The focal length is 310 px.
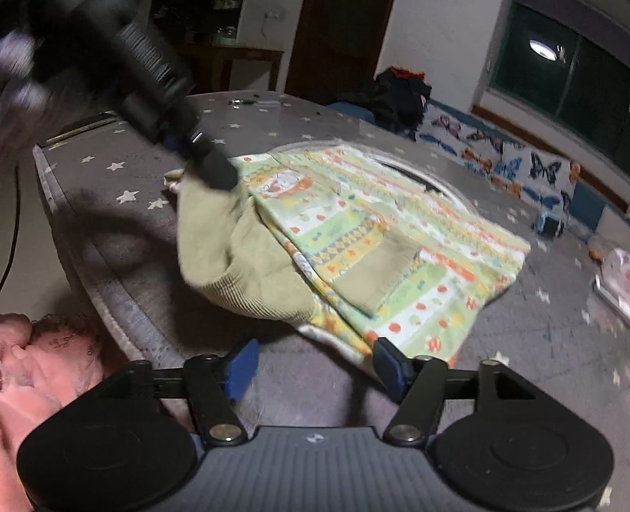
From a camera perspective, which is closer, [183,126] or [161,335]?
[183,126]

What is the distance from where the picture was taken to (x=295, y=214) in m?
0.254

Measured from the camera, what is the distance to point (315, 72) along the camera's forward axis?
7.987 ft

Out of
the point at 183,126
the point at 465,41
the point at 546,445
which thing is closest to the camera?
the point at 546,445

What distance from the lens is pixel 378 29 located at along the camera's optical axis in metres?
1.894

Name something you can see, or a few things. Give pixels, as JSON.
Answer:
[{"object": "pink sleeve", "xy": [31, 379]}]

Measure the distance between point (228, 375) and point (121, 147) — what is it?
42.4 centimetres

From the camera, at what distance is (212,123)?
49.2 cm

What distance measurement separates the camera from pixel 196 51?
213.0 centimetres

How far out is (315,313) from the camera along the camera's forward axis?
189 millimetres

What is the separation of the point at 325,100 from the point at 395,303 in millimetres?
2703

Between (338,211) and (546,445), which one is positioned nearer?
(546,445)

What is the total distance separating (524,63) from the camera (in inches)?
71.85

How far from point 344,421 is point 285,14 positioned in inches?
125.62

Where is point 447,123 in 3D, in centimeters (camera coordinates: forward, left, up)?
(175.4, -86.9, 88.6)

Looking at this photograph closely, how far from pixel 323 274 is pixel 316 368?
2.72 inches

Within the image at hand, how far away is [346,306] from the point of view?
0.199m

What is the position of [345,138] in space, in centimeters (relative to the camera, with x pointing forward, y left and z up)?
(55.5, -5.7, 22.7)
